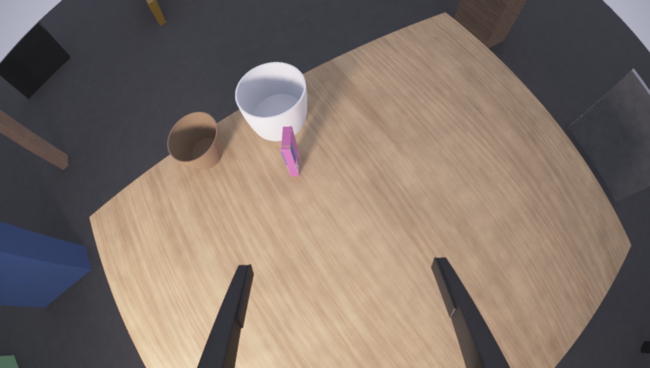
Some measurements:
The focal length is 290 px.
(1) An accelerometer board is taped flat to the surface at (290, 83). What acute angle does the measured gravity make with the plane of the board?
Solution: 5 deg
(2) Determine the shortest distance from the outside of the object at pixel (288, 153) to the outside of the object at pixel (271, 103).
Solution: 2.5 cm
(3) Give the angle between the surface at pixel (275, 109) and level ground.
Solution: 0 deg
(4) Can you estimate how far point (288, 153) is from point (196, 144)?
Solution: 20.4 cm
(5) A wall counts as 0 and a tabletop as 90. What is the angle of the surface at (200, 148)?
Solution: 90 deg
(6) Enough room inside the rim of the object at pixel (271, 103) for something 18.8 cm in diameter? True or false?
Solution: False
